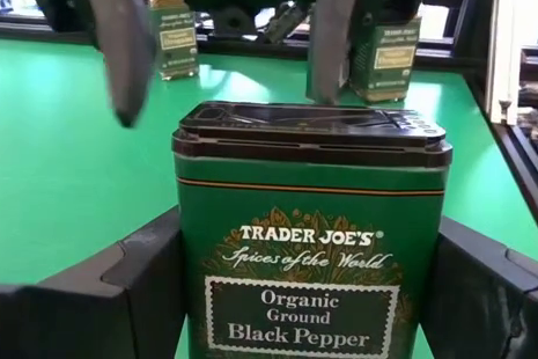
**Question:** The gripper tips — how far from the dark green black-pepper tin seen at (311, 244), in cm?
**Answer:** Roughly 3.4 cm.

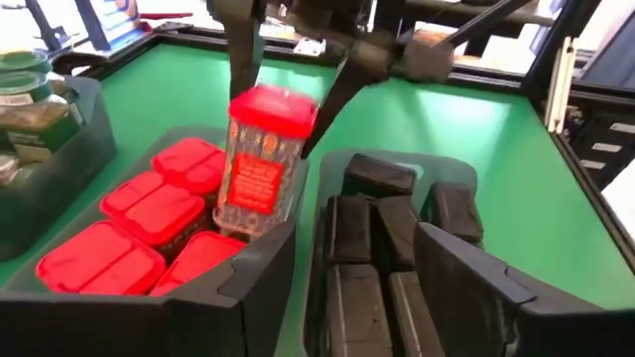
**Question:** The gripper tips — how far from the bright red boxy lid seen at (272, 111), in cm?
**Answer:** Roughly 10.7 cm.

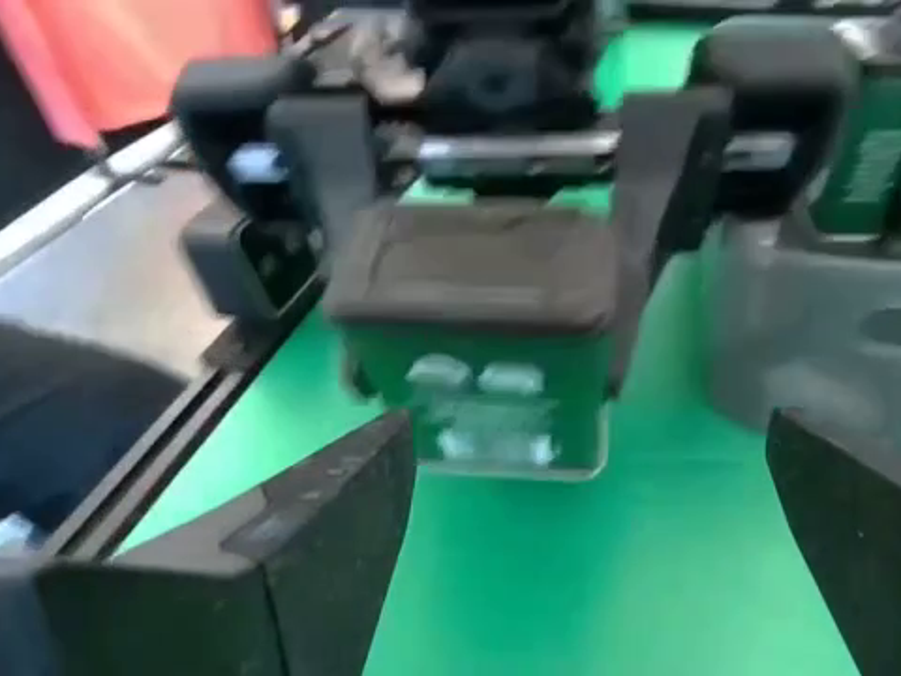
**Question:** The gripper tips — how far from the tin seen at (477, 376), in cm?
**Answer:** Roughly 2.7 cm.

